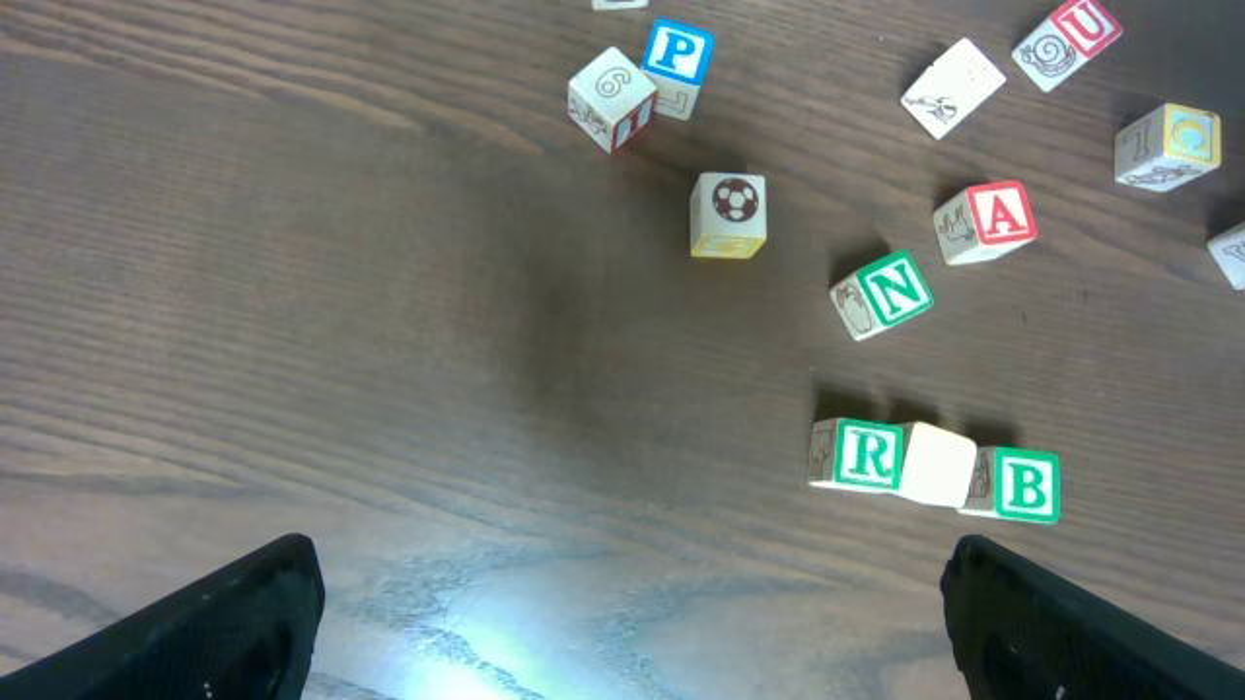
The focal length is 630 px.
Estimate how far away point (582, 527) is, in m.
0.28
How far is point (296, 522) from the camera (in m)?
0.27
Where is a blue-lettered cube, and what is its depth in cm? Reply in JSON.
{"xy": [681, 45], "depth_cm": 29.6}
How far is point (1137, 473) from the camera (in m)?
0.31
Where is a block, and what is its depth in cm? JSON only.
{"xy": [958, 84], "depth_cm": 30.7}
